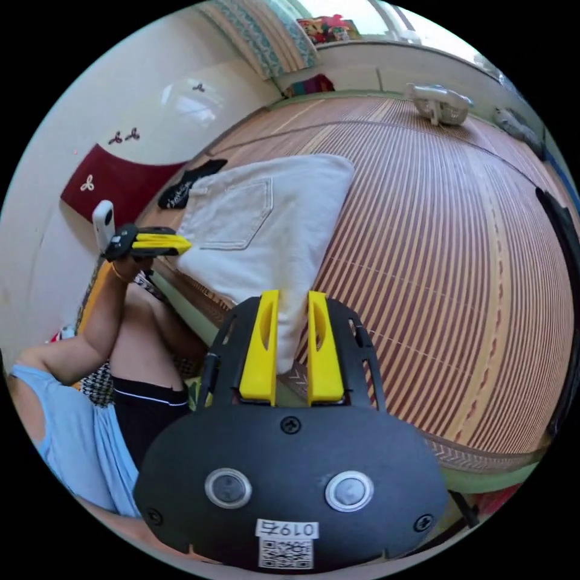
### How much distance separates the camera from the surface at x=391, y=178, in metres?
0.185 metres

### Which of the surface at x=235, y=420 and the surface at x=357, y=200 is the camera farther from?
The surface at x=357, y=200

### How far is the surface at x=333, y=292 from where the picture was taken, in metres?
0.156 metres

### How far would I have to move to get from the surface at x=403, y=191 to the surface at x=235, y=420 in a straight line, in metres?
0.285 metres

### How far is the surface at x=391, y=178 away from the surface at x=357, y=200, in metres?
0.085 metres

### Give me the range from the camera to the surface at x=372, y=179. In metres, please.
0.179 metres

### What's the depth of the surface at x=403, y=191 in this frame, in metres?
0.178 metres

